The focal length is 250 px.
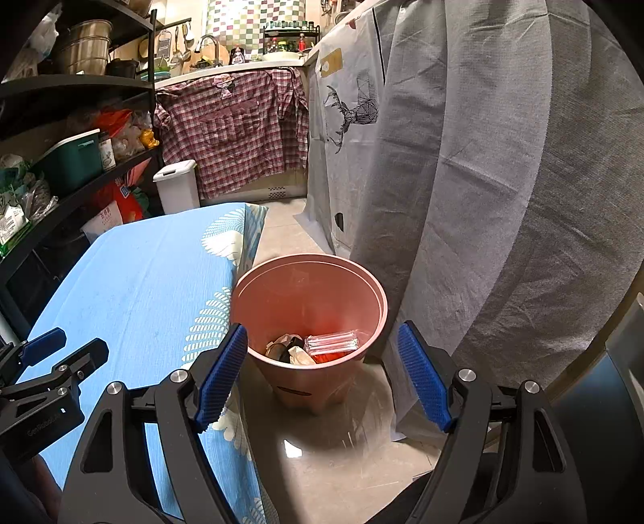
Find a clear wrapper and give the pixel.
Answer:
[332, 343]

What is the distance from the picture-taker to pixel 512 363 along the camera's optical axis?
192mm

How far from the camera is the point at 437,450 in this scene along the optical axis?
39.9 cm

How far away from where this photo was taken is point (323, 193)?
38.11 inches

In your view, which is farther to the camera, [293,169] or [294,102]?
[293,169]

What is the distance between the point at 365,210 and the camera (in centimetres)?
42.8

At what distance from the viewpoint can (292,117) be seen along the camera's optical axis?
1.120 meters

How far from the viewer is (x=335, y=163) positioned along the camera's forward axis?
0.639m

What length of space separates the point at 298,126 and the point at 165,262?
3.417 ft

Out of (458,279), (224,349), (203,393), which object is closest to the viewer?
(203,393)

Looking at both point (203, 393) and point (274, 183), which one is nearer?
point (203, 393)

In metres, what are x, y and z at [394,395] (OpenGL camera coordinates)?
(0.160, -0.290, -0.474)

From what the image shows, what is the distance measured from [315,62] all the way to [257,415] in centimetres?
130.8

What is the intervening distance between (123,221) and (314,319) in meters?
0.873

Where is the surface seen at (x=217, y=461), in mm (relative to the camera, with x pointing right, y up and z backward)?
(-94, -177, -154)

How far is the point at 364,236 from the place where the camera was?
448 millimetres

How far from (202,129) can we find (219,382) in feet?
4.446

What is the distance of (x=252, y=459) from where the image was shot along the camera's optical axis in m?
0.201
